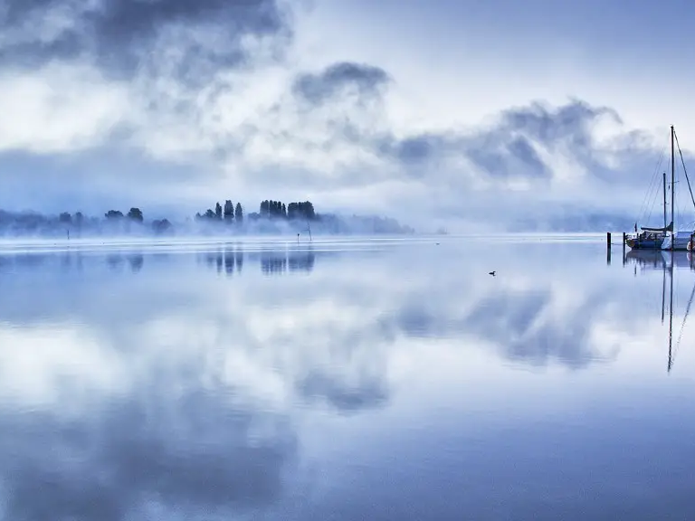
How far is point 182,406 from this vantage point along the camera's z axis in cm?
1014

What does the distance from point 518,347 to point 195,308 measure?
11.8 m

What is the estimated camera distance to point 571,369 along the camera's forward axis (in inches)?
491

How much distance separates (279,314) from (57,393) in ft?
34.1

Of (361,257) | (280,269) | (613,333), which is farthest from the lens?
(361,257)

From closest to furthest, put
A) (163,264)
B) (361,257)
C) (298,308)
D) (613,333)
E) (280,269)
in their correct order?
(613,333) < (298,308) < (280,269) < (163,264) < (361,257)

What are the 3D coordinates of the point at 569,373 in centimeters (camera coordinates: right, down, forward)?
(392, 199, 1216)

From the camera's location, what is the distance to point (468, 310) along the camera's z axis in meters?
21.6

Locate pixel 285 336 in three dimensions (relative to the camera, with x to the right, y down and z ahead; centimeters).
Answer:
(-152, 187, 1670)

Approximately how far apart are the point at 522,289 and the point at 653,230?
53811 millimetres

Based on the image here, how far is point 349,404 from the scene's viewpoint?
401 inches

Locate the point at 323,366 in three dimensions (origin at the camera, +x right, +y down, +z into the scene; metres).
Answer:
(-0.46, 2.02, 13.02)

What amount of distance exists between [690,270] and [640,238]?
33.3 m

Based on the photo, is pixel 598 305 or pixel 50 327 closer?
pixel 50 327

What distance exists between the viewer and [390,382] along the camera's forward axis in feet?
38.1

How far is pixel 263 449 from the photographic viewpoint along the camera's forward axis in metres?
8.12

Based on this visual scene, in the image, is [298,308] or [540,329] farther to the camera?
[298,308]

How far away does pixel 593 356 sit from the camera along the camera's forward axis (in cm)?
1375

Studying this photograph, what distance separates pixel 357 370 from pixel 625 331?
805 cm

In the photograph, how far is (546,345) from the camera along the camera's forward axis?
1517 cm

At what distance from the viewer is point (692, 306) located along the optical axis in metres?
22.1

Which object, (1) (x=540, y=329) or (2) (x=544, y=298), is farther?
(2) (x=544, y=298)

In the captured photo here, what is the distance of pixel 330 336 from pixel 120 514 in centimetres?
1061
